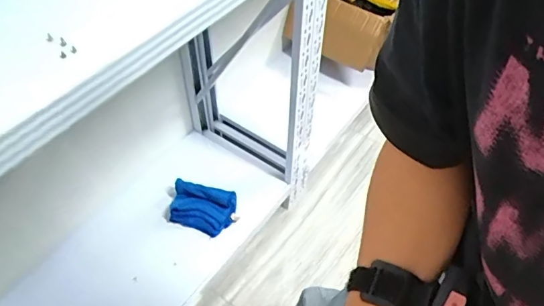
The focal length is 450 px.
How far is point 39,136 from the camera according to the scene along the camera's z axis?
522 mm

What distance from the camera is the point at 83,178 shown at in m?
1.25

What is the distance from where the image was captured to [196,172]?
1533 mm

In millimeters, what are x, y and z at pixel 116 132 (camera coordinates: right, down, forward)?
(-427, -56, 1235)

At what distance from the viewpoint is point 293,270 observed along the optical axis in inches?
52.59

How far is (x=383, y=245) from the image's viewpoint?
0.38 meters

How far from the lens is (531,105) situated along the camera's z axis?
0.25 metres

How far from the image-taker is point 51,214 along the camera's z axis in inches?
49.35

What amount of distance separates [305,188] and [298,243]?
0.21 m

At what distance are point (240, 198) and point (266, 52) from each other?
0.63 m

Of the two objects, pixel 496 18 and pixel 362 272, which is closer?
pixel 496 18

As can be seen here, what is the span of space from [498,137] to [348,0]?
1462 mm

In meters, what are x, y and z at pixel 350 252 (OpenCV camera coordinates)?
(0.234, 0.296, 1.340)

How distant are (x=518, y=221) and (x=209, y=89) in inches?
47.10

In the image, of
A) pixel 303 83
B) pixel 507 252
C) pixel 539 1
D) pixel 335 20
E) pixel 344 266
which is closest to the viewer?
pixel 539 1

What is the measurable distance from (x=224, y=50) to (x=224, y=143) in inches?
16.02

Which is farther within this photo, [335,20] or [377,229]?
[335,20]

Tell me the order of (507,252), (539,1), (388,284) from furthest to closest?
1. (388,284)
2. (507,252)
3. (539,1)

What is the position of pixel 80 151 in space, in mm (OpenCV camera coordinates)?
(-495, -4, 1165)

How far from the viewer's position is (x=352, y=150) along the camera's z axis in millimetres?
1659

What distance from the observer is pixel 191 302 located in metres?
1.23

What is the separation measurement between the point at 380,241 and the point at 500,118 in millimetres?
155

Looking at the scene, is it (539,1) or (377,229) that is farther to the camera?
(377,229)
